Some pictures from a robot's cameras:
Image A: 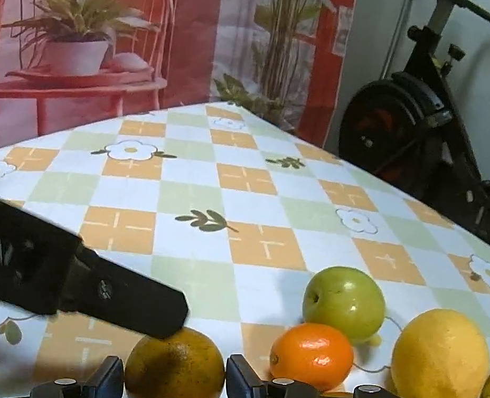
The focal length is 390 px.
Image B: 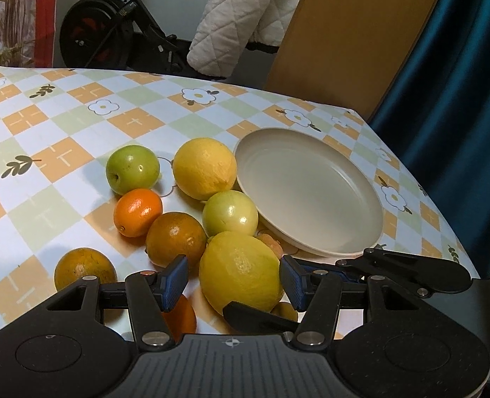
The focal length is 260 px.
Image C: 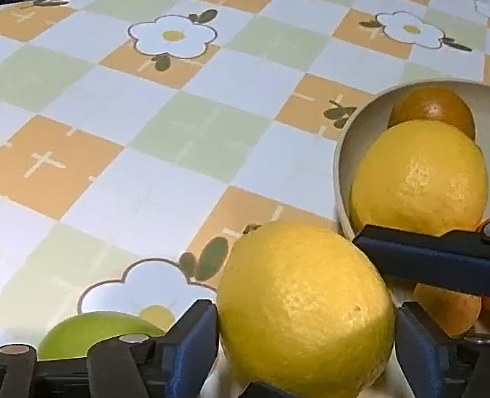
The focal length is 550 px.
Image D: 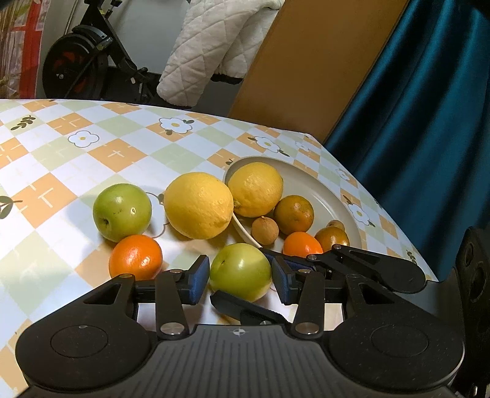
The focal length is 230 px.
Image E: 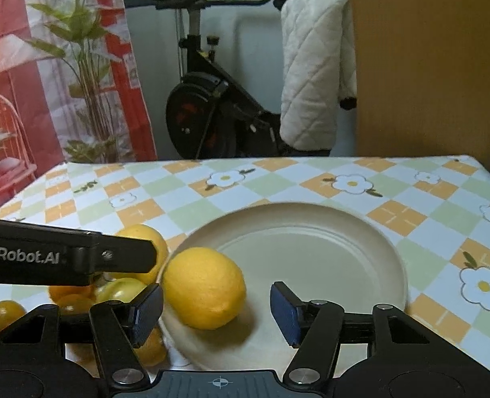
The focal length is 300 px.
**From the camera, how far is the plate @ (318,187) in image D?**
Relative to the camera, the plate @ (318,187) in image D sits at a depth of 32.9 centimetres.

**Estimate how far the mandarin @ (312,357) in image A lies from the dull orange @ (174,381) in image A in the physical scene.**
The distance of the dull orange @ (174,381) in image A from the mandarin @ (312,357) in image A is about 7.3 centimetres.

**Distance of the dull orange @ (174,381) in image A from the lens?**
The dull orange @ (174,381) in image A is at a depth of 12.4 centimetres.

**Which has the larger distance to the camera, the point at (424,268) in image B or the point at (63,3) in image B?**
Ranking the point at (424,268) in image B and the point at (63,3) in image B by depth, the farther comes out as the point at (63,3) in image B.

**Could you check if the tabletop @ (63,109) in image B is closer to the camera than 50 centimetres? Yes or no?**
Yes.

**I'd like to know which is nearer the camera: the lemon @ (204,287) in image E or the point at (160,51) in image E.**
Between the lemon @ (204,287) in image E and the point at (160,51) in image E, the lens is nearest to the lemon @ (204,287) in image E.

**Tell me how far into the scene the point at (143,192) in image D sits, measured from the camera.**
The range from the camera to the point at (143,192) in image D is 16.5 centimetres.

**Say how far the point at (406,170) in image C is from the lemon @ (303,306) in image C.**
The lemon @ (303,306) in image C lies at a distance from the point at (406,170) in image C of about 7.7 centimetres.

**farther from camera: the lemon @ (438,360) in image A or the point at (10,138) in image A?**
Of the pair the lemon @ (438,360) in image A and the point at (10,138) in image A, the one farther out is the point at (10,138) in image A.

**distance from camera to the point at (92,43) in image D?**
Seen from the camera, the point at (92,43) in image D lies at a depth of 64.3 centimetres.

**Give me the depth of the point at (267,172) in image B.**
From the lens, the point at (267,172) in image B is about 30.2 centimetres away.

